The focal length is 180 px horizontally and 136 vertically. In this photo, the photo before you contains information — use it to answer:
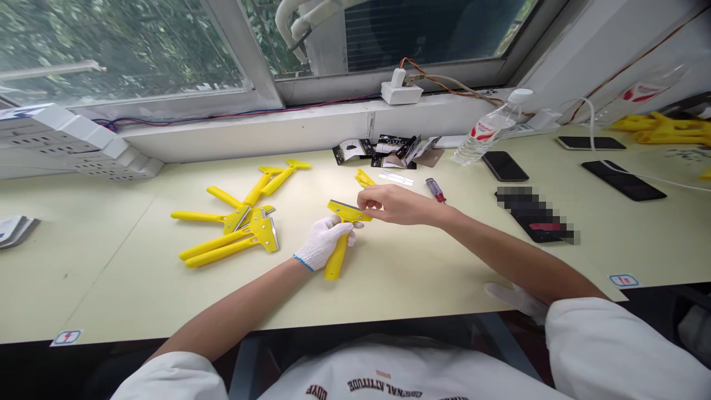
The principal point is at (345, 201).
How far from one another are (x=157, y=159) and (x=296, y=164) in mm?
484

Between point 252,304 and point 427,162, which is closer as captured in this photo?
point 252,304

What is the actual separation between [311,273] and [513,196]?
50.4 centimetres

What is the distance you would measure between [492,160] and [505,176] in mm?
76

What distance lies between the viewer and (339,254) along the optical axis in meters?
0.338

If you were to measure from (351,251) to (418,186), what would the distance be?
282 millimetres

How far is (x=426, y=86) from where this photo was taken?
52.2cm

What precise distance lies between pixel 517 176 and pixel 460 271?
372 mm

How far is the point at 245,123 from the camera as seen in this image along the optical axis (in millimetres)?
503

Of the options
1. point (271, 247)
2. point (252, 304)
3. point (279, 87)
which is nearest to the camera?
point (252, 304)

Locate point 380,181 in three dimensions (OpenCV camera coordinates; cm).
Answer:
(9.6, -7.3, 49.1)

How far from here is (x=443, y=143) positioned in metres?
0.563

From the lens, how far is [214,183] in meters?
0.556

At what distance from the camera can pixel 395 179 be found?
1.616 ft

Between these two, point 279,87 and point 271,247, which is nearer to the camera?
point 271,247

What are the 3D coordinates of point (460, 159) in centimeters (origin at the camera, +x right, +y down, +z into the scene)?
(33.7, -16.0, 52.0)

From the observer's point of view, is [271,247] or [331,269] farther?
[271,247]

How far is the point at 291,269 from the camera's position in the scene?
0.317m

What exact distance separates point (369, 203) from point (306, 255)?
0.556 ft

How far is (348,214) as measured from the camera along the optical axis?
35.6 cm

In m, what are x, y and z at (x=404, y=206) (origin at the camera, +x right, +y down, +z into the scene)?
(0.087, 0.010, 0.263)

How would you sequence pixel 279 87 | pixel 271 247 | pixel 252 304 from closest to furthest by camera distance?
pixel 252 304 → pixel 271 247 → pixel 279 87

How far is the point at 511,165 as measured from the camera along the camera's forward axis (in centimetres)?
48.4
